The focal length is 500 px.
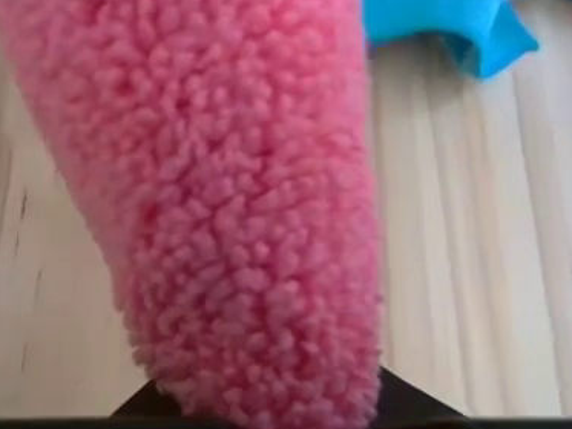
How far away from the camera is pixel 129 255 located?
64mm

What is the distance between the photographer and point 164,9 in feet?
0.199

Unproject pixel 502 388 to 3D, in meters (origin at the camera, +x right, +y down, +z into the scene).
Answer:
(0.097, 0.079, 0.239)

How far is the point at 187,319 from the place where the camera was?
63 mm

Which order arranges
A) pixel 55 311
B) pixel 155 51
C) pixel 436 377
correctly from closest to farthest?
1. pixel 155 51
2. pixel 55 311
3. pixel 436 377

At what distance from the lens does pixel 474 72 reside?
0.258 m

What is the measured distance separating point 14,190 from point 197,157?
0.137m

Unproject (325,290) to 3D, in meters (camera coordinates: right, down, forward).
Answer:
(0.005, 0.010, 0.064)

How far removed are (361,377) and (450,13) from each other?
0.211 metres

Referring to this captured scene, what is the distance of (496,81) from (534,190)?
2.42 inches

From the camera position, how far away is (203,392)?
61mm

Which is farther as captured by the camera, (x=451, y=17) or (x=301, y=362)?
(x=451, y=17)

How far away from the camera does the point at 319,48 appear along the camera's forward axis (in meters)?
0.067

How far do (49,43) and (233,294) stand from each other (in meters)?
0.041

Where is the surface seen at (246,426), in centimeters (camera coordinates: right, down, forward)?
(-0.5, 2.6, 6.0)

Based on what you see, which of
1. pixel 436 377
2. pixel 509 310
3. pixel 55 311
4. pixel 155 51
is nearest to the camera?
pixel 155 51

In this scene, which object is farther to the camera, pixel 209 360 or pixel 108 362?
pixel 108 362

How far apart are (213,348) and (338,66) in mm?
40

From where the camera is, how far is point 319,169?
0.066 meters

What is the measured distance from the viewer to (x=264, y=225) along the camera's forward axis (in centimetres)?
6.3

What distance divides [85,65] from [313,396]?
1.99 inches

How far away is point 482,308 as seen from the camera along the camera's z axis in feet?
0.806
